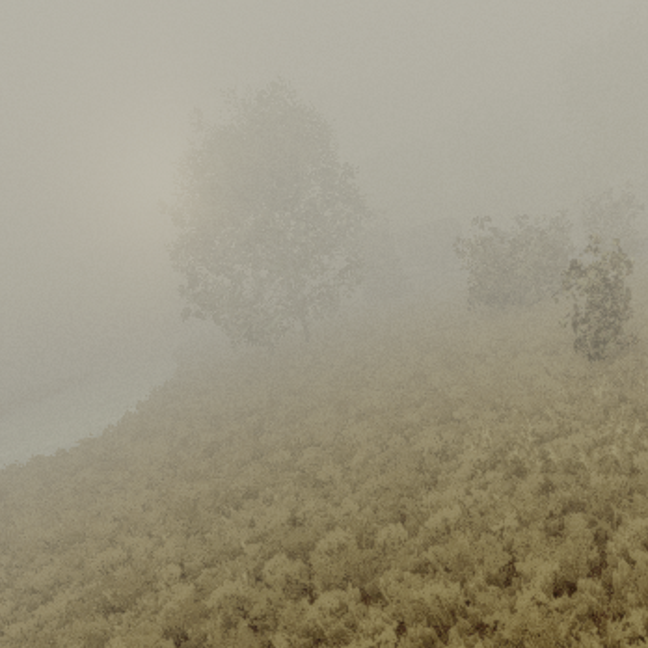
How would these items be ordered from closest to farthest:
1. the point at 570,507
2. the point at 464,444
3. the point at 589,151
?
the point at 570,507
the point at 464,444
the point at 589,151

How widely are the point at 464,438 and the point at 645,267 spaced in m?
21.9

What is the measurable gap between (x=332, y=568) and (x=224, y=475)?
311 inches

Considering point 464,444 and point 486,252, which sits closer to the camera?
point 464,444

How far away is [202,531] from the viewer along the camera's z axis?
13.2m

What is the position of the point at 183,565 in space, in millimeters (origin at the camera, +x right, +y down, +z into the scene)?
(-2764, 4898, 12146)

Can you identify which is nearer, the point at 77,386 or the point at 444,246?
the point at 444,246

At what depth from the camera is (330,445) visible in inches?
652

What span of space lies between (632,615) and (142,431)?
74.3 feet

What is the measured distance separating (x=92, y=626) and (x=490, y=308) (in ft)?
83.8

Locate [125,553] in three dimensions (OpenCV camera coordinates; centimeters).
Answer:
(-402, 482, 1273)

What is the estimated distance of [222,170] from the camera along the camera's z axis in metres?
33.6

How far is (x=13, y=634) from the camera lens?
1098 centimetres

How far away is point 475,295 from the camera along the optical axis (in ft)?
94.5

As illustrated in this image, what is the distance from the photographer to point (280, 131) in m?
33.8

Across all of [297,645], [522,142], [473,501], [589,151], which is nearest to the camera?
[297,645]

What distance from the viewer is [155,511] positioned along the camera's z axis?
1485cm

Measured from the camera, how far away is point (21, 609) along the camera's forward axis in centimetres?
1240

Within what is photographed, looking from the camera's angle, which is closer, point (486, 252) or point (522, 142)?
point (486, 252)
